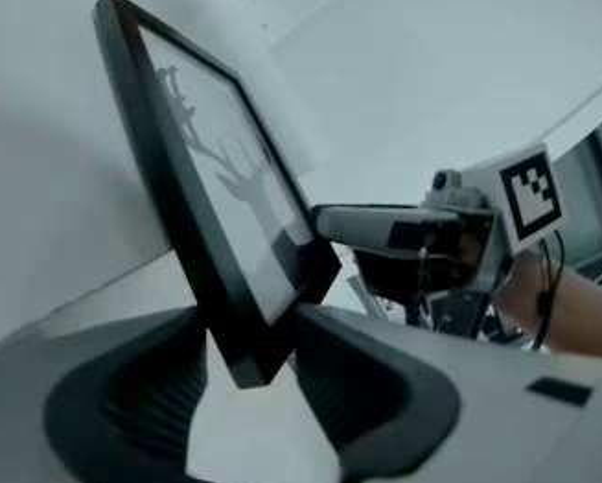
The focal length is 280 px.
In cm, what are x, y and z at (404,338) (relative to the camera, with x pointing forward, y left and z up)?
(8.9, -3.3, -3.1)

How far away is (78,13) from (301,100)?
669mm

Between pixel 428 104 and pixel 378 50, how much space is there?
0.190 metres

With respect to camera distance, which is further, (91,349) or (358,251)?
(358,251)

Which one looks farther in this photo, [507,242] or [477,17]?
[477,17]

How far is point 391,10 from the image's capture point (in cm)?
55.5

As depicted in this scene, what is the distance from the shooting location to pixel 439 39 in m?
0.569

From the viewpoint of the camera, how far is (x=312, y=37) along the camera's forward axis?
2.034ft

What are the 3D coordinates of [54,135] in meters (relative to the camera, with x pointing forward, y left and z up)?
(0.069, 0.086, 0.033)

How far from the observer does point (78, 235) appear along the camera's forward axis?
0.235ft

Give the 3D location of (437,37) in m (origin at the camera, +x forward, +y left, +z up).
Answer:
(0.567, -0.372, 0.490)

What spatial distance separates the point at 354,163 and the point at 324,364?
0.701 meters

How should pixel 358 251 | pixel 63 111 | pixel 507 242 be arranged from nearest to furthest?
1. pixel 63 111
2. pixel 507 242
3. pixel 358 251

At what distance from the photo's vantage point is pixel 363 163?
739 millimetres

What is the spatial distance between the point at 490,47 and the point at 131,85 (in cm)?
84.5

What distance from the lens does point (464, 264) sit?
19.1 centimetres

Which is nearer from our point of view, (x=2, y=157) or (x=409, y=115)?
(x=2, y=157)

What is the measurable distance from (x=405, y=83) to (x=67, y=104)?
2.471 feet

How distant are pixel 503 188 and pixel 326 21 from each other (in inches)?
27.22

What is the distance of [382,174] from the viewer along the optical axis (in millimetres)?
742

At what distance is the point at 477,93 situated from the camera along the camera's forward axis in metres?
0.610

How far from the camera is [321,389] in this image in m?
0.110

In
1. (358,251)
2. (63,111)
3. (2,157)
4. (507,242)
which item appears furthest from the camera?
(358,251)
